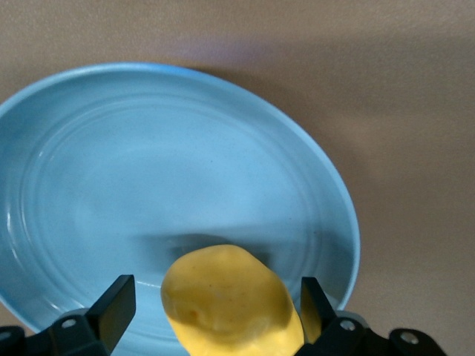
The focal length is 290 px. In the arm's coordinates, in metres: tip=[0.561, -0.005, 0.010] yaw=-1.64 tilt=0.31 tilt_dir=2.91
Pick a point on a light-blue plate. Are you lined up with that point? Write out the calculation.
Light-blue plate: at (137, 165)
Where the gripper would land: (220, 283)
Offset right in the image ≈ -0.043 m
Offset up in the image ≈ 0.067 m
Image right, in the arm's axes = (cos(yaw), sin(yaw)) = (cos(-1.64), sin(-1.64)) = (-0.069, -0.998)
Image up, in the arm's axes = (-sin(yaw), cos(yaw)) = (0.998, -0.069)
Move = offset right · image right + offset up · image up = -0.043 · (-0.069, -0.998) + 0.067 · (0.998, -0.069) = (0.070, 0.038) m
Target = tip + move = (0.561, -0.005) + (0.070, 0.038) = (0.631, 0.033) m
Distance to move = √(0.070² + 0.038²) = 0.080 m
Lined up (within 0.02 m)? 0.080 ≥ 0.02, so no
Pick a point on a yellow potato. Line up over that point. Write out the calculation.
Yellow potato: at (228, 307)
Where the gripper would land: (220, 283)
Offset right in the image ≈ 0.006 m
Offset up in the image ≈ 0.011 m (as if seen from straight overhead; perspective puts the point's pixel below the landing spot)
Image right, in the arm's axes = (cos(yaw), sin(yaw)) = (cos(-1.64), sin(-1.64)) = (-0.069, -0.998)
Image up, in the arm's axes = (-sin(yaw), cos(yaw)) = (0.998, -0.069)
Move = offset right · image right + offset up · image up = 0.006 · (-0.069, -0.998) + 0.011 · (0.998, -0.069) = (0.011, -0.007) m
Target = tip + move = (0.561, -0.005) + (0.011, -0.007) = (0.572, -0.012) m
Distance to move = √(0.011² + (-0.007)²) = 0.013 m
Lined up before the move (within 0.02 m)? 0.013 < 0.02, so yes
